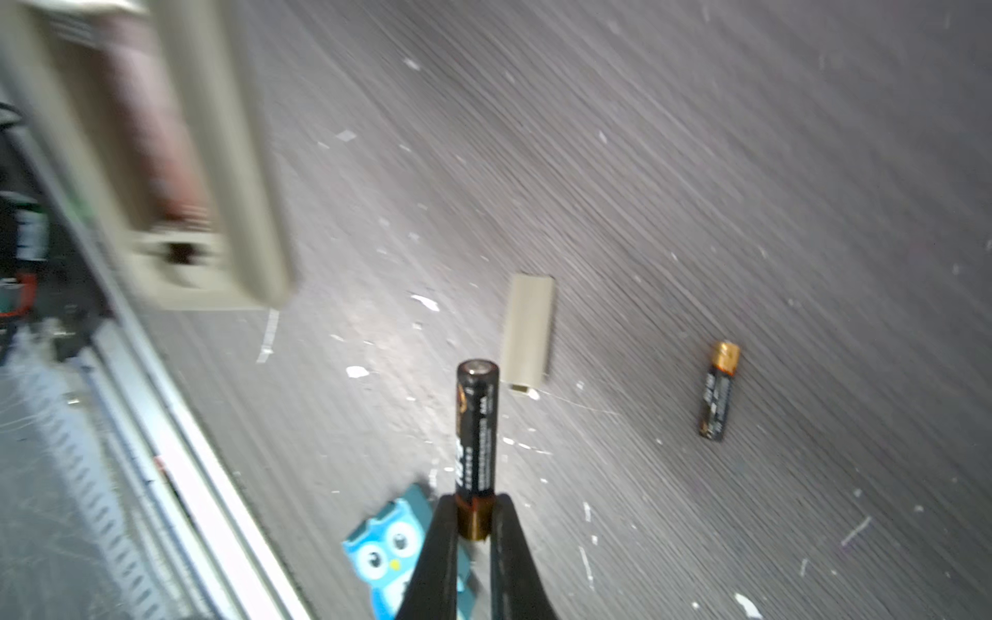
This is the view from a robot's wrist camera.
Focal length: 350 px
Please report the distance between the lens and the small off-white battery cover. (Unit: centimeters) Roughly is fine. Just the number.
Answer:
19
